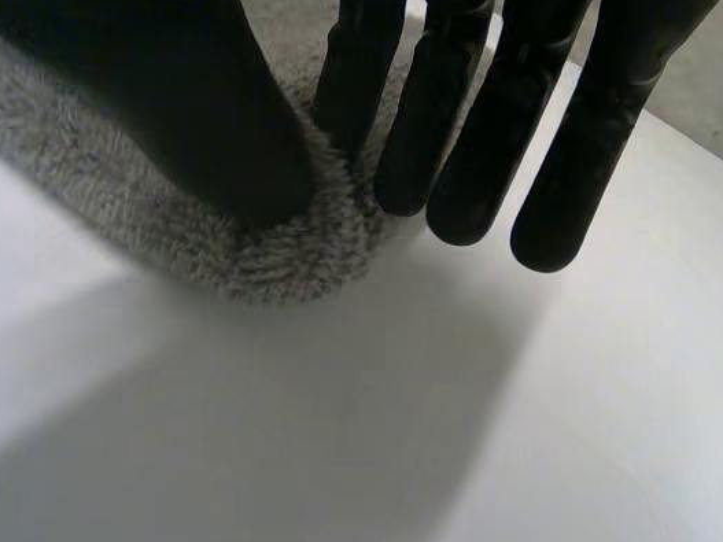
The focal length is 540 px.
Measured in 3D, the distance from the spot at pixel (694, 66) to the spot at pixel (653, 144) is twelve centimetres.
The camera is separated from the spot at pixel (678, 74) by fifty-five centimetres.
The nearer to the camera, of the spot at pixel (583, 264) and the spot at pixel (694, 66), is the spot at pixel (583, 264).
The camera sees the spot at pixel (653, 144) at a depth of fifty centimetres.
The segment joining the spot at pixel (583, 264) and the spot at pixel (678, 74) has a length of thirty-five centimetres.
